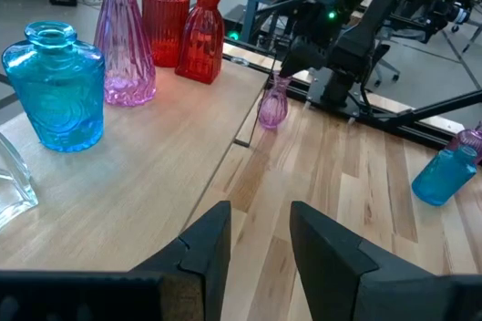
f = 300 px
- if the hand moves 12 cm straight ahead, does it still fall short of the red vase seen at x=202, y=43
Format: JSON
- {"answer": true}
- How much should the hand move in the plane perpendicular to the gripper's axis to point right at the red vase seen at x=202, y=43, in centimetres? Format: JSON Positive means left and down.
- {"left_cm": 5.5, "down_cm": -7.0}
